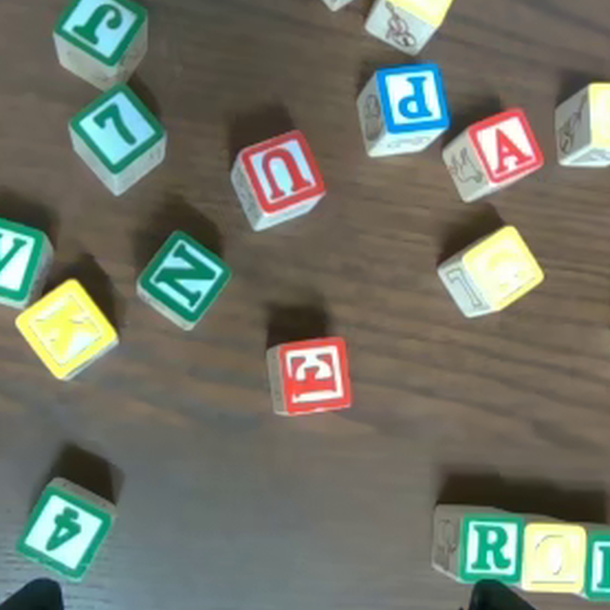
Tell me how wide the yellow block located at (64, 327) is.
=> About 3.0 cm.
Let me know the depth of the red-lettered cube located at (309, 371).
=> The red-lettered cube located at (309, 371) sits about 30.5 cm away.
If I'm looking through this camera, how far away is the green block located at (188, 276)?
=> 29.9 cm, roughly.
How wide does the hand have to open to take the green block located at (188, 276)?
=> Roughly 2.9 cm.
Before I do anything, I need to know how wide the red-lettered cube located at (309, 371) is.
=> Approximately 3.3 cm.
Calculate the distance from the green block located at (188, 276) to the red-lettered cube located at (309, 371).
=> Best guess: 6.5 cm.
